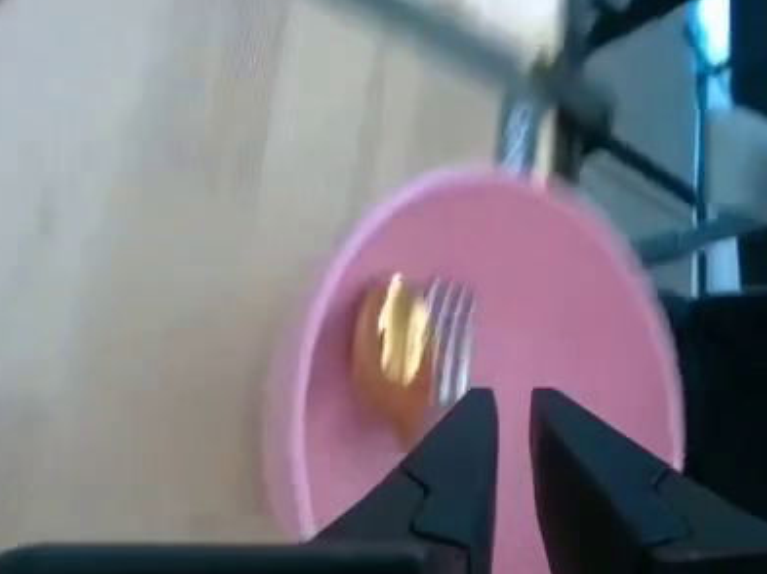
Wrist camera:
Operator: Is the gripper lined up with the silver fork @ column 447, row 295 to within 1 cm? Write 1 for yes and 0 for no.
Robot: 0
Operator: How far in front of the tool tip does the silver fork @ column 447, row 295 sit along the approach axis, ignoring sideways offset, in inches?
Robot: 5
